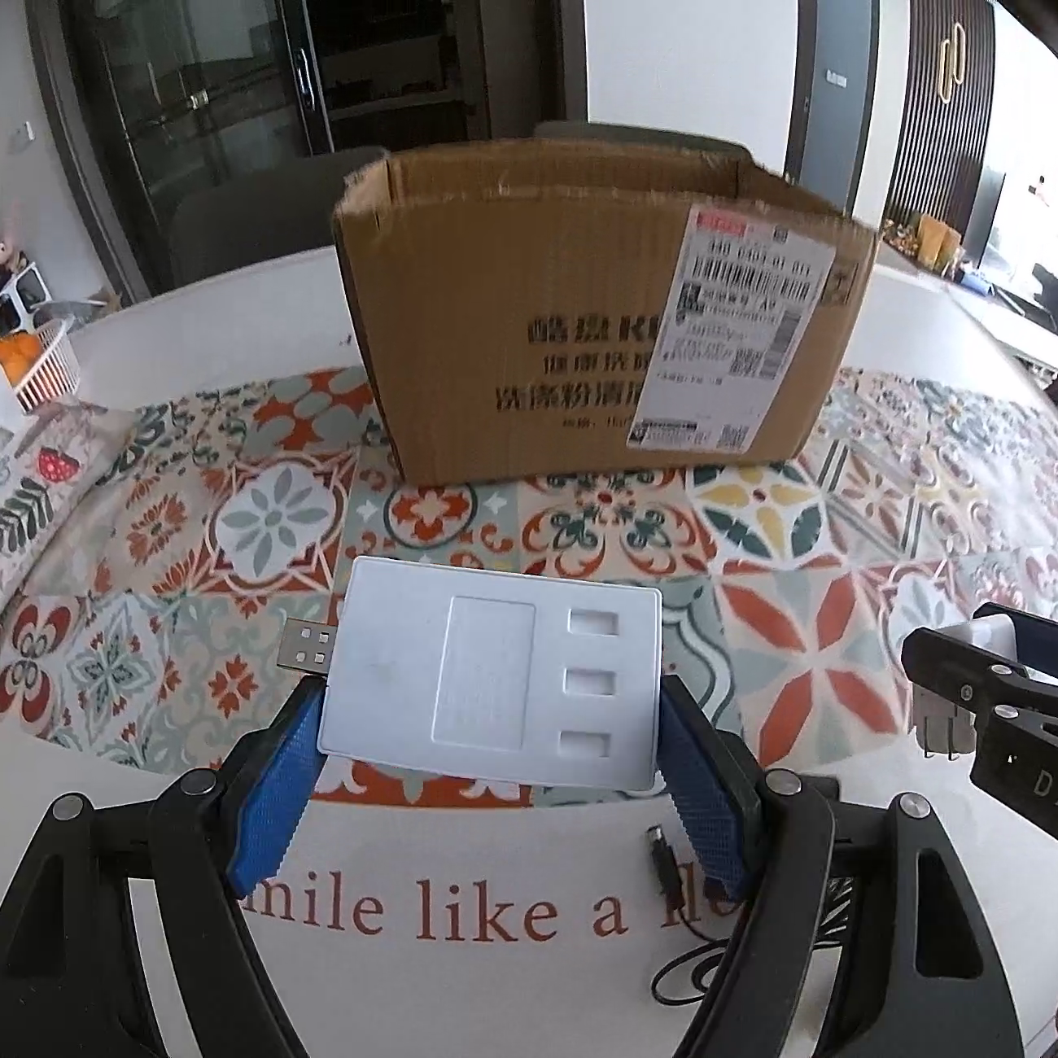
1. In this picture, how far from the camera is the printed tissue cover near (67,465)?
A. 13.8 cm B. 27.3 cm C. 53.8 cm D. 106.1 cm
B.
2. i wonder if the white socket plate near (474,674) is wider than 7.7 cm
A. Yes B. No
B.
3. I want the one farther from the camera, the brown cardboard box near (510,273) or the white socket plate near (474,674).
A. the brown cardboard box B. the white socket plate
A.
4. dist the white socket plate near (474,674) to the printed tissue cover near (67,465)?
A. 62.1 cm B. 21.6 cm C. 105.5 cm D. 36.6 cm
D.
